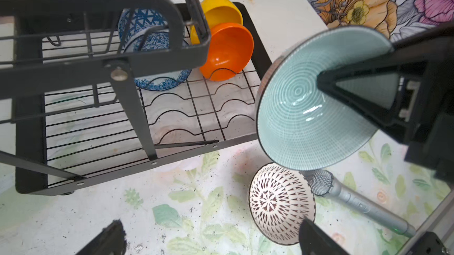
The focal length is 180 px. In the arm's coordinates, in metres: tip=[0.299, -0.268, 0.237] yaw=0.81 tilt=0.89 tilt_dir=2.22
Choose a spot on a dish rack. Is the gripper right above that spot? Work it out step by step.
Dish rack: pixel (29, 152)
Spot straight below the gripper: (185, 219)
Gap right in the picture ≈ -0.215 m
Gap up in the picture ≈ 0.081 m
Picture right, in the arm's axes = (cos(yaw), sin(yaw)) = (cos(0.81), sin(0.81)) = (0.689, 0.724)
Picture up, in the arm's axes = (-sin(yaw), cos(yaw)) = (-0.724, 0.689)
Move = gap right × picture right + gap up × picture up = -0.215 × (0.689, 0.724) + 0.081 × (-0.724, 0.689) = (-0.207, -0.100) m
New position = tip + move = (0.299, -0.268) + (-0.207, -0.100) = (0.092, -0.368) m
Distance to move = √((-0.207)² + (-0.100)²) = 0.230 m
Lined up (within 0.02 m)? 0.230 ≥ 0.02, so no
